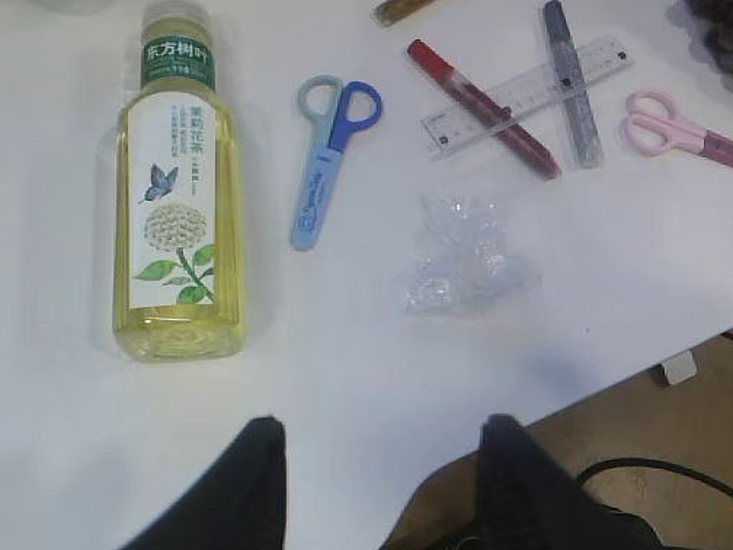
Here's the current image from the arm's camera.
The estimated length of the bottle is 7.7 in.
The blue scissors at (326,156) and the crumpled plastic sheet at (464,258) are 4.1 in apart.
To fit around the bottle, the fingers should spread 2.4 in.
